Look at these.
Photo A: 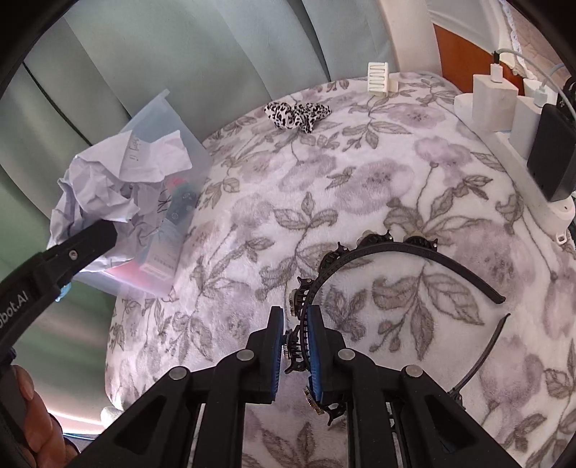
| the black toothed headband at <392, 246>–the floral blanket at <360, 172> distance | 3.4 inches |
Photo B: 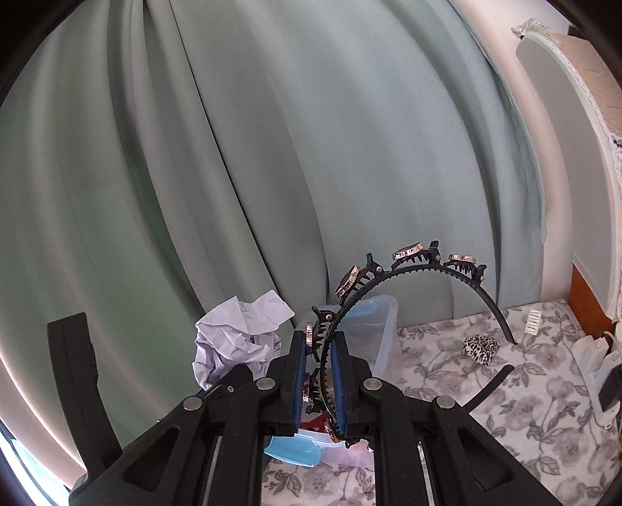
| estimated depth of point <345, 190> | 15.3 inches |
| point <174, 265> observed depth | 14.5 inches |
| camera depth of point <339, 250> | 17.8 inches |
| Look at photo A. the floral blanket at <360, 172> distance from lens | 7.6 inches |
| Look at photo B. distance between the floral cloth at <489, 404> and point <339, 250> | 15.8 inches |
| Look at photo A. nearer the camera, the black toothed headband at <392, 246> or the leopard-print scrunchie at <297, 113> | the black toothed headband |
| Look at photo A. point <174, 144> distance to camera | 4.3 inches |
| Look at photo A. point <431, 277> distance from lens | 4.9 inches |
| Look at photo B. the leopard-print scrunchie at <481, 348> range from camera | 14.8 inches |
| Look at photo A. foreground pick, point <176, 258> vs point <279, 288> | point <279, 288> |
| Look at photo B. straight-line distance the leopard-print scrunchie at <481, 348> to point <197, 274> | 21.6 inches |
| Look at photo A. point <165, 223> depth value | 9.9 inches |
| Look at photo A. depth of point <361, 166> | 7.7 inches |
